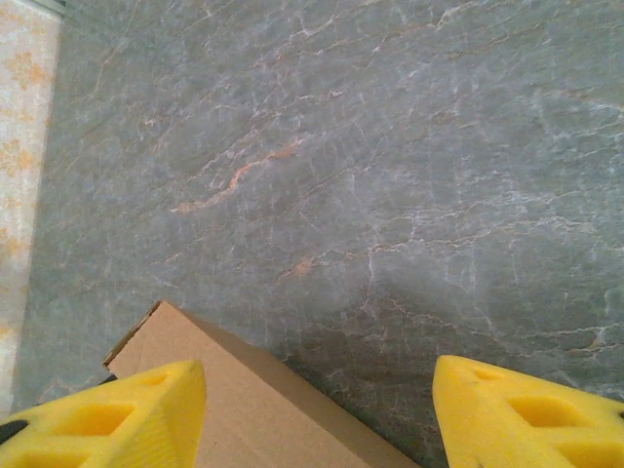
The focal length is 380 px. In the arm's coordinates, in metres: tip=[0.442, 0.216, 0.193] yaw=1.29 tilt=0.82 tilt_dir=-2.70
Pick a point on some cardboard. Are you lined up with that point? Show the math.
Cardboard: at (267, 418)
Where the gripper would land if lowered straight down: (478, 317)
Gap right in the image ≈ -0.049 m
Gap up in the image ≈ -0.030 m
Image right, in the arm's axes = (cos(yaw), sin(yaw)) = (cos(1.29), sin(1.29)) = (0.277, 0.961)
Image up, in the arm's axes = (-sin(yaw), cos(yaw)) = (-0.961, 0.277)
Move = gap right × image right + gap up × image up = -0.049 × (0.277, 0.961) + (-0.030) × (-0.961, 0.277) = (0.015, -0.055) m
Goal = tip + move = (0.442, 0.216) + (0.015, -0.055) = (0.457, 0.161) m
Distance to move = √(0.015² + (-0.055)²) = 0.057 m
Lined up (within 0.02 m)? 0.057 ≥ 0.02, so no
